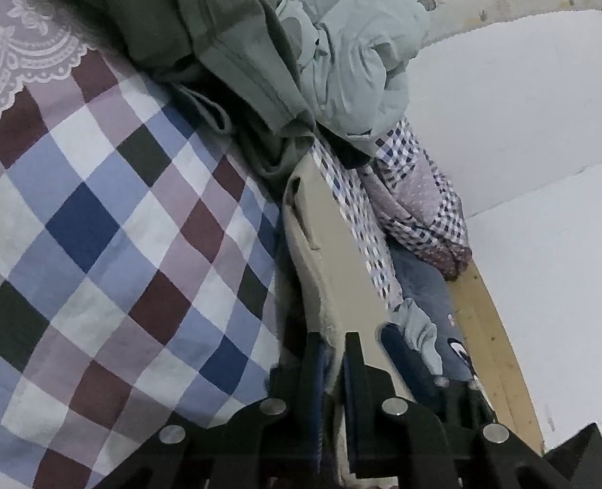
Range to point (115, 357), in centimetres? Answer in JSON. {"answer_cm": 11.0}
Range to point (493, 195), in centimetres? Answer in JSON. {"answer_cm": 164.7}
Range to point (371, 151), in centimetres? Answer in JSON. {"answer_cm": 75.2}
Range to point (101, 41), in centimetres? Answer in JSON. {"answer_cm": 10.9}
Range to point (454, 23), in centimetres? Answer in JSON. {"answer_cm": 105.6}
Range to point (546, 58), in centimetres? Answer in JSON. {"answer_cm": 107.0}
